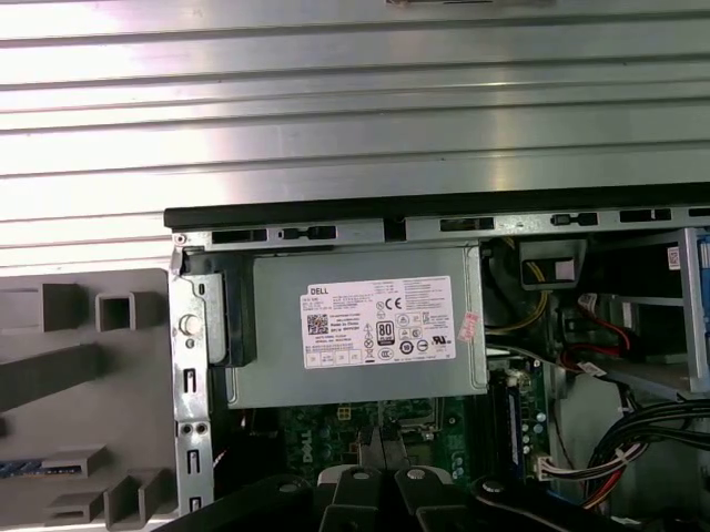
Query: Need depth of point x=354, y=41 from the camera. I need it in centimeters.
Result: Point x=354, y=41 sits about 38.9 centimeters away.
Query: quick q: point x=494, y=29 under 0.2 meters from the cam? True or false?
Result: False.
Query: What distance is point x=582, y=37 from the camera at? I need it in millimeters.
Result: 394 millimeters, roughly.
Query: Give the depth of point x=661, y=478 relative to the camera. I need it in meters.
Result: Maybe 0.380 meters.
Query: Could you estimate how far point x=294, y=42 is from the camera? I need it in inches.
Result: Roughly 15.3 inches.
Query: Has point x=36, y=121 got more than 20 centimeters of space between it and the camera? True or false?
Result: True.
